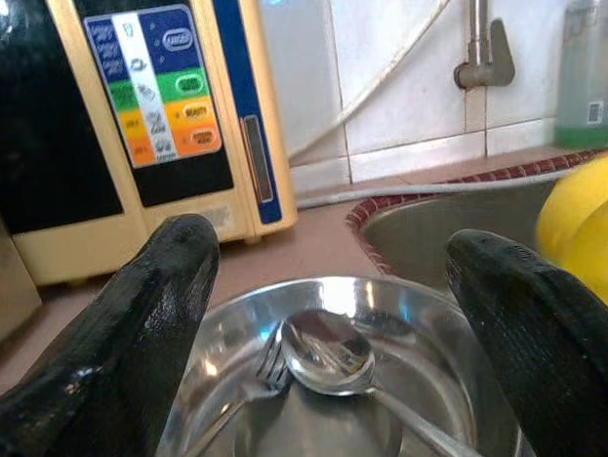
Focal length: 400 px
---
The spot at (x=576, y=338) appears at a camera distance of 6.1 centimetres.
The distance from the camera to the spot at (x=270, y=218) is 33.1 centimetres.
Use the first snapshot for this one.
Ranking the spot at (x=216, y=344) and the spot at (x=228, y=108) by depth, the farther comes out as the spot at (x=228, y=108).
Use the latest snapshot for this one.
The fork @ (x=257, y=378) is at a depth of 20.5 centimetres.
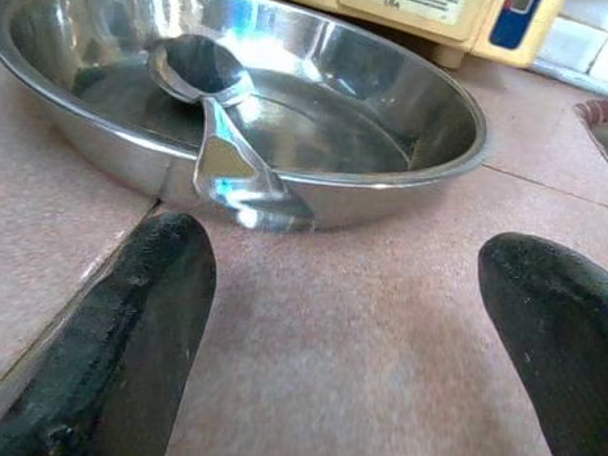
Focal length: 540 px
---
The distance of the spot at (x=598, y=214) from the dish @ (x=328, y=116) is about 12.4 centimetres.
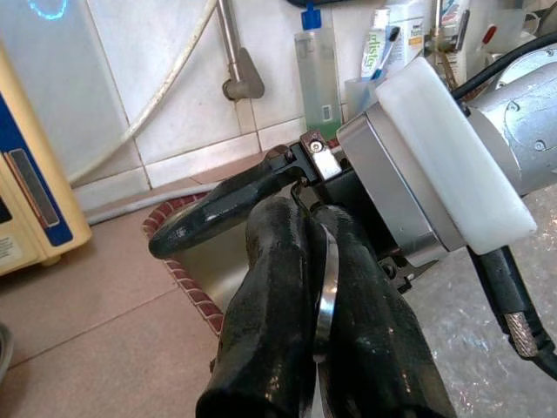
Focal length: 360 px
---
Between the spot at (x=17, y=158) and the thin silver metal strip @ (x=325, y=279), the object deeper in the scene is the spot at (x=17, y=158).
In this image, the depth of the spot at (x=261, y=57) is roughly 56.4 centimetres.
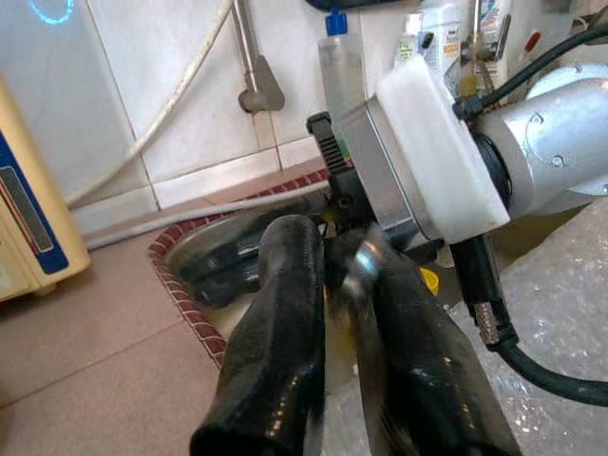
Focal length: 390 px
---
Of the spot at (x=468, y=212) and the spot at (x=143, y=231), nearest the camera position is the spot at (x=468, y=212).
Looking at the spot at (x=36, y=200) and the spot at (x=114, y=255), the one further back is the spot at (x=114, y=255).
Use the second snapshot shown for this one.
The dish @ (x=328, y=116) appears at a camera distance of 22.1 centimetres.
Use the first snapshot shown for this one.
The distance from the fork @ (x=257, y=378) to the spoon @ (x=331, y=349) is 4.4 centimetres.
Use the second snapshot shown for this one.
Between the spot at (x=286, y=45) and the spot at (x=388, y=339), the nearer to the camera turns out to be the spot at (x=388, y=339).
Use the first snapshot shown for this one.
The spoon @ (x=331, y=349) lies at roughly 19.5 centimetres from the camera.
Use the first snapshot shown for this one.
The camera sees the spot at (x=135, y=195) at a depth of 29.8 centimetres.
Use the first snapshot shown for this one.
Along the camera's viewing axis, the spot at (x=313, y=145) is 48.5 centimetres out.
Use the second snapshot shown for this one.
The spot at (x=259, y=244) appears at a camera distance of 14.8 centimetres.
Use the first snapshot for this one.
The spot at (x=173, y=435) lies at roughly 17.6 centimetres from the camera.
